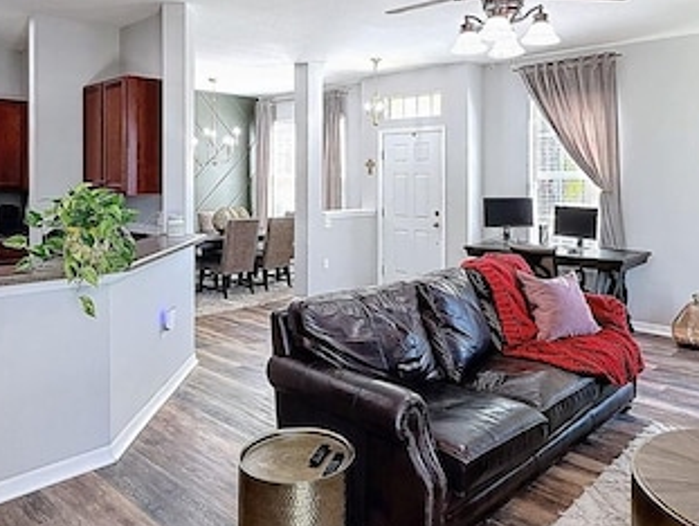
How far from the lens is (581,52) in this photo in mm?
5773

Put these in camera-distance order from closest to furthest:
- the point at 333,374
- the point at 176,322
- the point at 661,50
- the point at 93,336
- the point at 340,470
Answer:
the point at 340,470 → the point at 333,374 → the point at 93,336 → the point at 176,322 → the point at 661,50

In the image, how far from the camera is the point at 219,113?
9.16 meters

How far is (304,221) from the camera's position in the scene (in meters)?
6.79

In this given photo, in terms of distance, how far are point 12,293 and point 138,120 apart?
2.09 meters

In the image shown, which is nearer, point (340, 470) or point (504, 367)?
point (340, 470)

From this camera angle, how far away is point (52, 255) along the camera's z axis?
10.0ft

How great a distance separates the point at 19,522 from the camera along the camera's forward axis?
279 cm

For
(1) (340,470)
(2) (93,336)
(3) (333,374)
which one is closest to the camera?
(1) (340,470)

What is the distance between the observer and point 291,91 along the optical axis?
852 centimetres

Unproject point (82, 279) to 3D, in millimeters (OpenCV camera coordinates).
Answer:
(-1267, 57, 2960)

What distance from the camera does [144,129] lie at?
15.0 ft

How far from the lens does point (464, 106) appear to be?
6.61 m

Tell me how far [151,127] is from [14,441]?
2.46 meters

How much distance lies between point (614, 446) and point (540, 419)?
0.96 metres

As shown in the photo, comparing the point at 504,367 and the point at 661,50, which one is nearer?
the point at 504,367

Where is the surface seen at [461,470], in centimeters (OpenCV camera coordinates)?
(42, 75, 237)

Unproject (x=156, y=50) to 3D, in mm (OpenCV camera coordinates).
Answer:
(-1535, -1711, 4677)

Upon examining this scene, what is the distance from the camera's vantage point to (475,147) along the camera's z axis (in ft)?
22.1

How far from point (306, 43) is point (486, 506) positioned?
14.3 feet

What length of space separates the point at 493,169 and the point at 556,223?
109cm

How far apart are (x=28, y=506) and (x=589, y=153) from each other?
206 inches

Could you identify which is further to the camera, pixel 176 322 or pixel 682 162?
pixel 682 162
